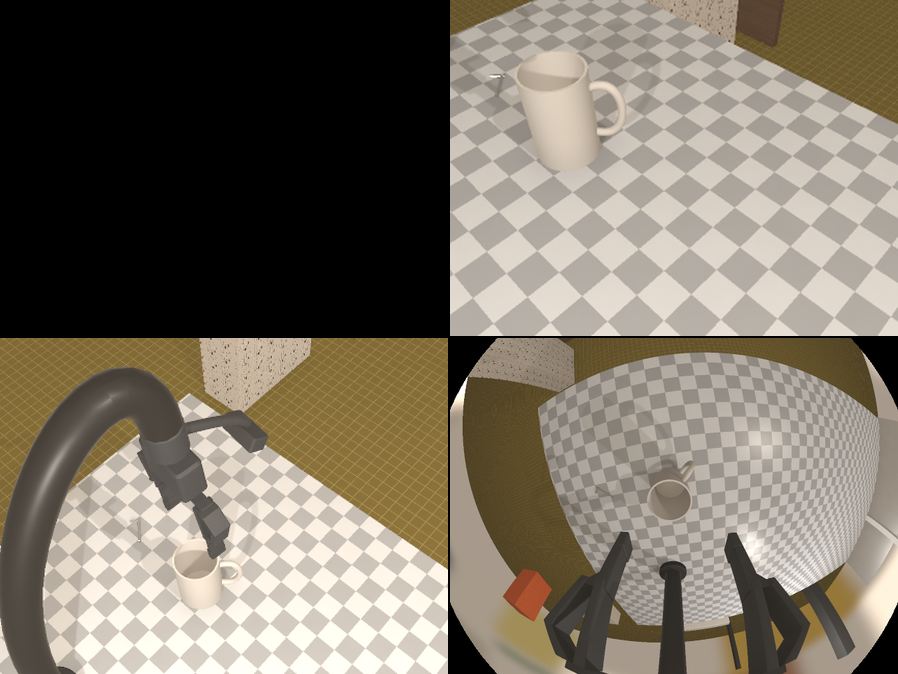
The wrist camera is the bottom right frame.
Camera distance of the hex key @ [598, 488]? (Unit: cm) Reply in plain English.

The camera sees the hex key @ [598, 488] at a depth of 35.4 cm.

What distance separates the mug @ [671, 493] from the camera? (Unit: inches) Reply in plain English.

The camera sees the mug @ [671, 493] at a depth of 14.3 in.

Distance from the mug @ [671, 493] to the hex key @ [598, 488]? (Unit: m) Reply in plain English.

A straight line from the hex key @ [598, 488] to the mug @ [671, 493] would be 0.190 m long.

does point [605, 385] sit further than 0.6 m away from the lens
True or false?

False.

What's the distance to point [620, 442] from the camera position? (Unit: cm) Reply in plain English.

The distance between the lens and point [620, 442] is 31.4 cm.

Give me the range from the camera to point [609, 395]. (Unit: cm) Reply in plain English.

Looking through the camera, point [609, 395] is about 26.4 cm away.

